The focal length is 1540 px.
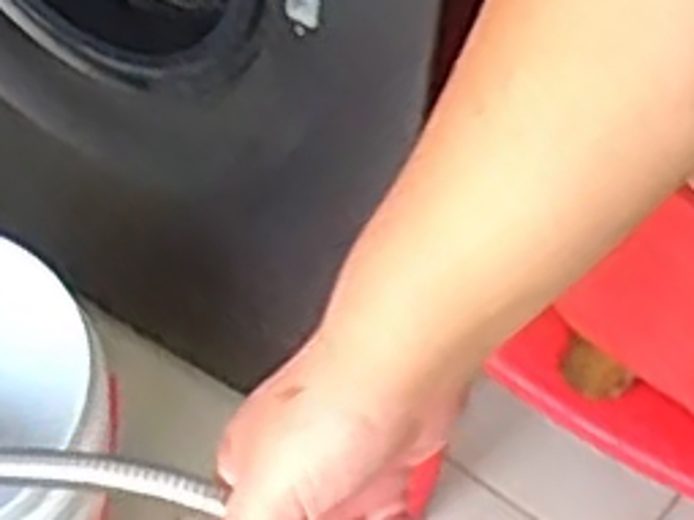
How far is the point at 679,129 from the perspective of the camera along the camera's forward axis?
0.440m

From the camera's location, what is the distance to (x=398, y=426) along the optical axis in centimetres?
50.6

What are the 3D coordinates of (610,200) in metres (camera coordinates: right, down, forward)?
(0.078, -0.018, 0.458)

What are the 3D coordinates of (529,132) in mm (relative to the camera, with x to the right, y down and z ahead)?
(52, -37, 444)

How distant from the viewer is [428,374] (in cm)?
49.7

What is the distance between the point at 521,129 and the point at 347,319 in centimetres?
9.2

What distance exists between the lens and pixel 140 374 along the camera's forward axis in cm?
129.0

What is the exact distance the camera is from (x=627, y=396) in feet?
3.330

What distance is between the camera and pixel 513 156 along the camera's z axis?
1.479 ft

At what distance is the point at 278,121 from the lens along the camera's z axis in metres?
1.042

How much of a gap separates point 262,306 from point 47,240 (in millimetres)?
277

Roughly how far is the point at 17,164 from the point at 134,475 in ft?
2.563

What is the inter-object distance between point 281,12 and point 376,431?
51.1 cm

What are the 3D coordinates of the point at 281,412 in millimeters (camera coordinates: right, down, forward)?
(-22, 50, 505)

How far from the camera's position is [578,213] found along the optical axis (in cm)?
46.0

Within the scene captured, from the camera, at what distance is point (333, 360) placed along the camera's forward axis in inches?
19.67

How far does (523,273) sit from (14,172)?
87.3 cm
